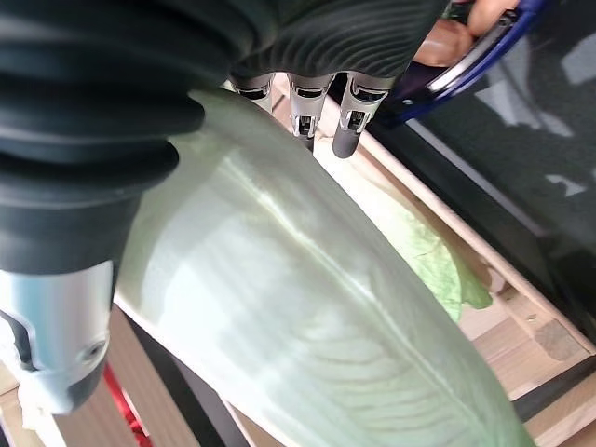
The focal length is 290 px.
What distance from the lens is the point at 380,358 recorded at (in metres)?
0.09

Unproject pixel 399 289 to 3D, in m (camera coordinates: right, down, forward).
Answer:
(0.037, 0.016, 0.094)

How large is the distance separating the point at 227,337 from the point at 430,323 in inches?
2.65

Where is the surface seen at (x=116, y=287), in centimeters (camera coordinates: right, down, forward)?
(-4.3, 1.3, 7.8)

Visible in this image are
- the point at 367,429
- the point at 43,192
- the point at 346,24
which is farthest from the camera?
the point at 367,429

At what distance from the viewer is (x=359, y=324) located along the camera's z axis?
87 mm

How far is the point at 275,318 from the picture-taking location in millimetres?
84

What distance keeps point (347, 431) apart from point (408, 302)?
0.05 metres

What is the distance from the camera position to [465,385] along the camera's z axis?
0.10 metres

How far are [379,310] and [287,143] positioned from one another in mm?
58

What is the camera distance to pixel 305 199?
84mm

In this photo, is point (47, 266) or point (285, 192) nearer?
point (47, 266)

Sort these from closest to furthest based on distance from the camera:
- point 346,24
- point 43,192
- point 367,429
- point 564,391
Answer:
1. point 43,192
2. point 346,24
3. point 367,429
4. point 564,391

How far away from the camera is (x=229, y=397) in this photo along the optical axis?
92mm

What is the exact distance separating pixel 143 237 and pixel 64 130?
0.114 ft

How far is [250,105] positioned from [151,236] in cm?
4.8

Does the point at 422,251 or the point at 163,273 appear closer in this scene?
the point at 163,273

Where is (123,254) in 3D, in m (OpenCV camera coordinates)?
(-0.039, 0.004, 0.073)

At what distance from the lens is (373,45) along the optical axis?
8.2 cm

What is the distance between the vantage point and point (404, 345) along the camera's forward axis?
0.306ft

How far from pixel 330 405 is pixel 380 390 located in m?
0.02

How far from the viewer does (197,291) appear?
0.08m

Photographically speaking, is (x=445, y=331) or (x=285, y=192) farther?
(x=445, y=331)
